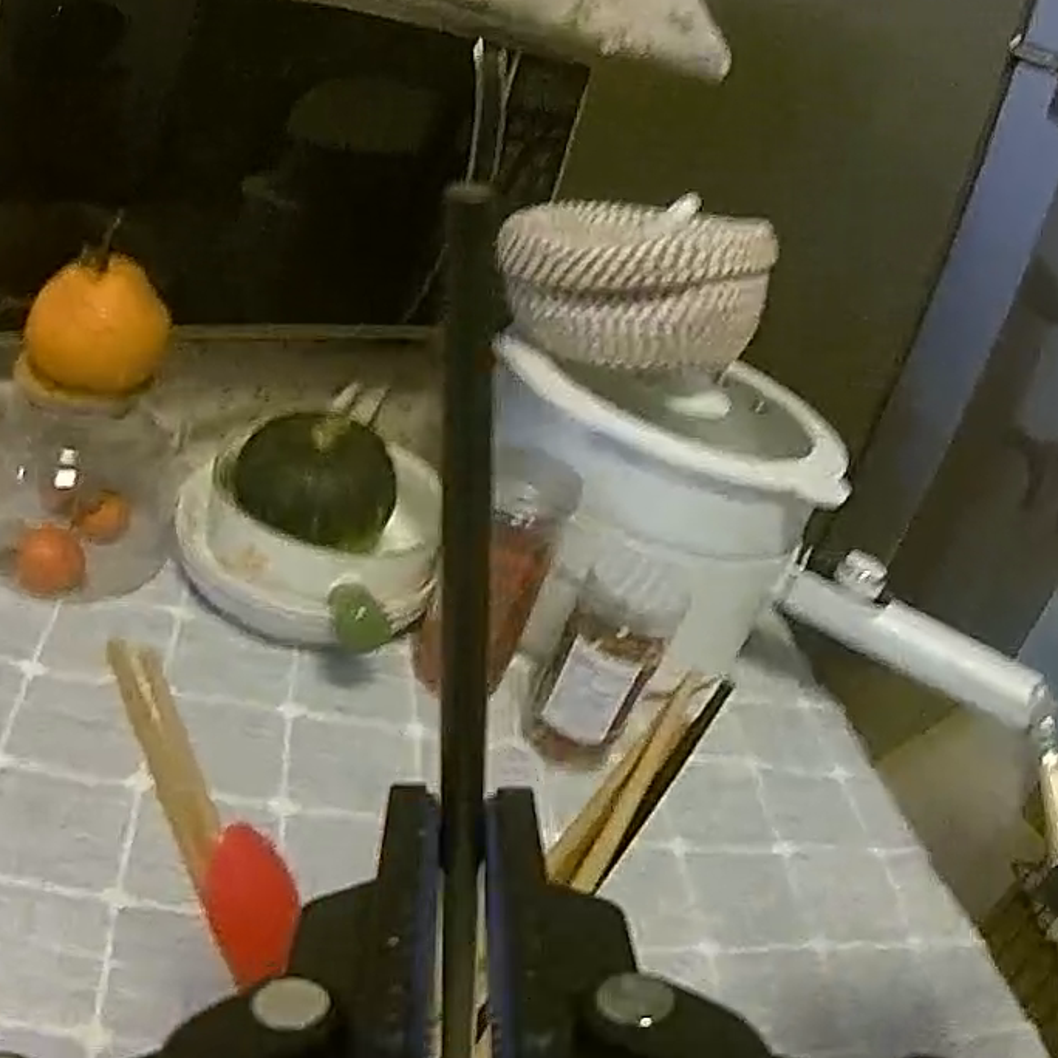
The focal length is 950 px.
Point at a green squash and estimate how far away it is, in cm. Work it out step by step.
Position in the image: (314, 481)
Opposite edges: (242, 445), (393, 508)
Span in pixels = √((393 - 242)² + (508 - 445)²) = 164 px
Physical span ≈ 9.8 cm
Distance = focal length · physical span / span in pixels = 950 · 9.8 / 164 = 56.8 cm
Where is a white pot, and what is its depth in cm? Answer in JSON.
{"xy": [701, 474], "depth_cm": 50.6}
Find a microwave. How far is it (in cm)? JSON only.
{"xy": [263, 126], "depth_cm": 54.4}
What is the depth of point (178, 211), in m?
0.550
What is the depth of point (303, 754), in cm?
49.1
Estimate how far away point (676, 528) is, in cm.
52.5
